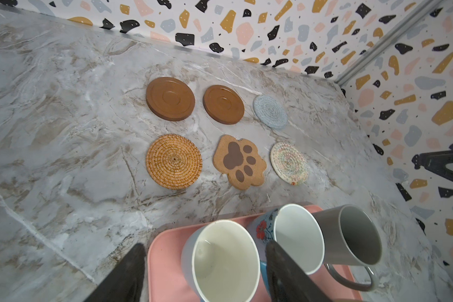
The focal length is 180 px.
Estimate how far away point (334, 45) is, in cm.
60.9
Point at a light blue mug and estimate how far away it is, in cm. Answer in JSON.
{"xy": [289, 225], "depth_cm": 27.7}
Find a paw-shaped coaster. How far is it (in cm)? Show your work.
Position in the image: (238, 161)
Opposite edges: (219, 140), (262, 184)
Size in the image = √((262 − 219)² + (184 − 140)²) = 62 px
Real size ≈ 12.5 cm
Depth = focal length × real size / size in the image = 180 × 12.5 / 62 = 36.3 cm
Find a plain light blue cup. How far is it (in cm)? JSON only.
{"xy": [220, 261], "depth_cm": 26.3}
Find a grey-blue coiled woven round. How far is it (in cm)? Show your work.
Position in the image: (271, 114)
Opposite edges: (255, 97), (284, 126)
Size in the image = √((284 − 255)² + (126 − 97)²) = 41 px
Real size ≈ 10.7 cm
Depth = focal length × real size / size in the image = 180 × 10.7 / 41 = 47.0 cm
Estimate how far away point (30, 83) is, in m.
0.314
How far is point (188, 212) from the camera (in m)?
0.308
